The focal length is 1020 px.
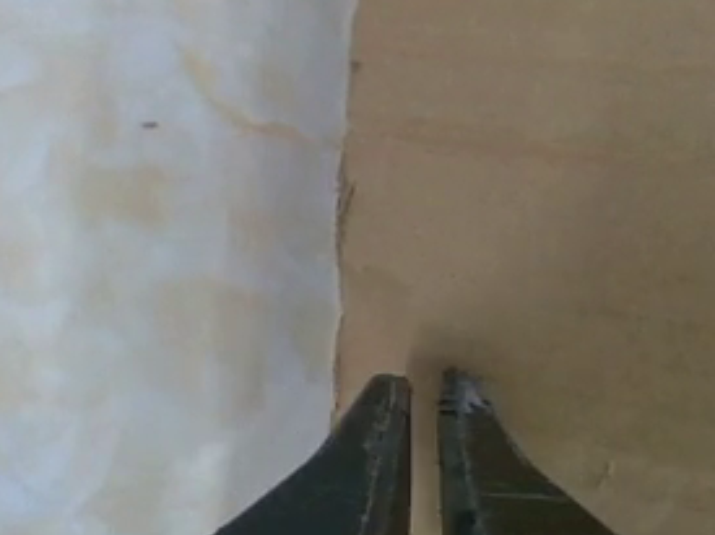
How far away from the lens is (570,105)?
0.141 m

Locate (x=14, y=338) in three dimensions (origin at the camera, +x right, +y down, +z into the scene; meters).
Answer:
(-0.083, 0.017, 0.251)

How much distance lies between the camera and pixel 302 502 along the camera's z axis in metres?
0.096

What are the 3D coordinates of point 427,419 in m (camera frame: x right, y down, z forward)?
(0.011, 0.023, 0.152)

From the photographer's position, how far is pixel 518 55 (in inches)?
5.64

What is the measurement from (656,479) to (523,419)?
0.80 inches

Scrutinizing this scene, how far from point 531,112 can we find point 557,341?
3.3 centimetres

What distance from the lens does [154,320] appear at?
247 mm

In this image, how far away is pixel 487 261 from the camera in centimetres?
14.7

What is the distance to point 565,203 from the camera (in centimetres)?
14.2

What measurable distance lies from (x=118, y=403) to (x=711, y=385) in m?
0.158

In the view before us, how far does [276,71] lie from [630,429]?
128mm

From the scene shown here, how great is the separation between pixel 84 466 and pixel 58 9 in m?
0.110

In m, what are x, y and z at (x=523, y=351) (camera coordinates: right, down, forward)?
(0.024, 0.012, 0.145)

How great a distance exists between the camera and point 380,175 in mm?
153

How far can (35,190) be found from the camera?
243mm

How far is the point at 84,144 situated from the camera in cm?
24.0
